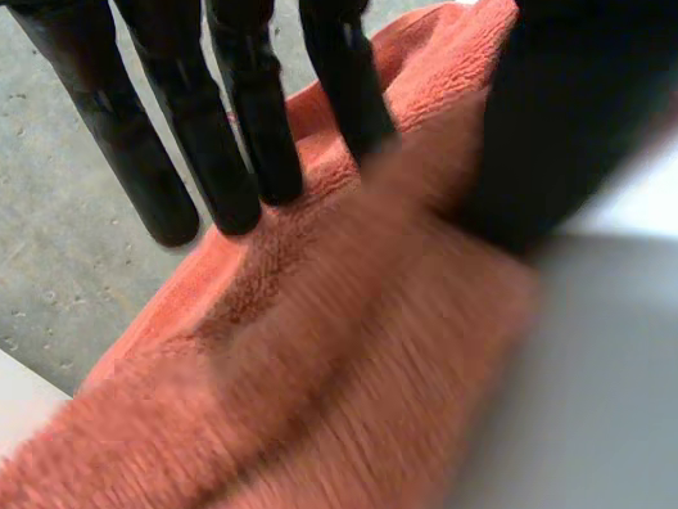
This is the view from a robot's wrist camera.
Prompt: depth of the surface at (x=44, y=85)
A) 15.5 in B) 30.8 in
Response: A

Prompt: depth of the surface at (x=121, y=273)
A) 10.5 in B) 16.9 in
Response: B

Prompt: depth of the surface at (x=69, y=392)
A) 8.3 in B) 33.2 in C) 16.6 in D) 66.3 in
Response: C

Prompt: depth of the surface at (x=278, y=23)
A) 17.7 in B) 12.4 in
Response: A

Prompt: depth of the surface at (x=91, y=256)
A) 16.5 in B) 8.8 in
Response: A

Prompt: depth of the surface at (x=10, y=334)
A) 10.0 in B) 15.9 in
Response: B

